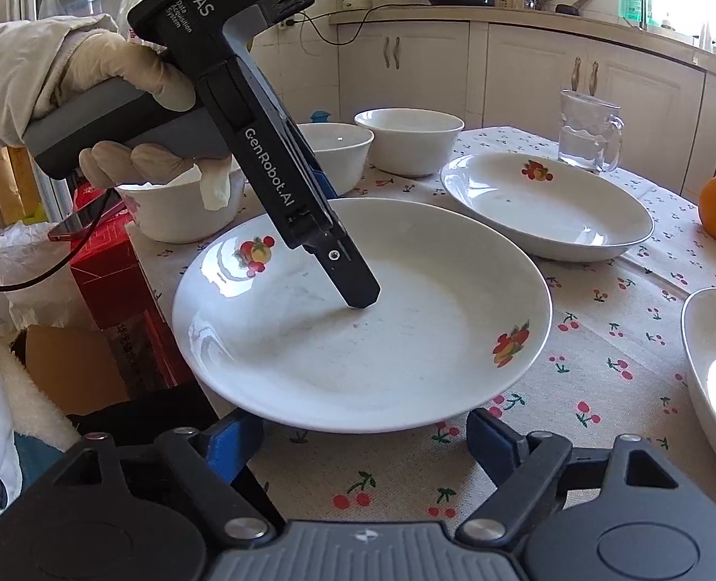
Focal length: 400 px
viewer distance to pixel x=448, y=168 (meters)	0.324
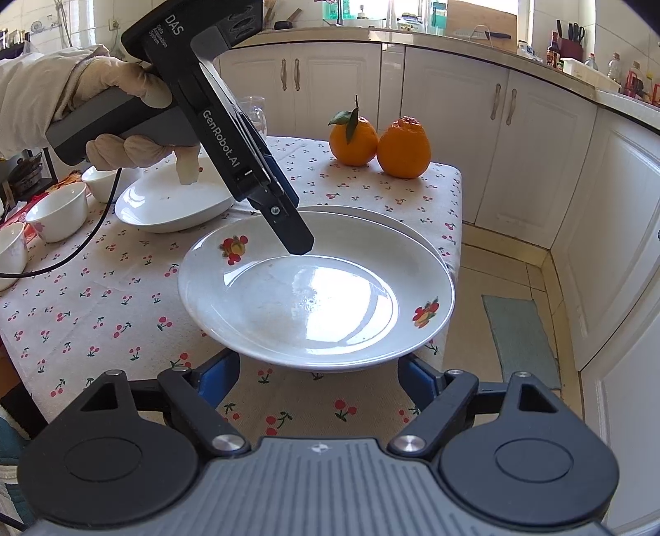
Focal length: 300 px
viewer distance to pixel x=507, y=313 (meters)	0.945
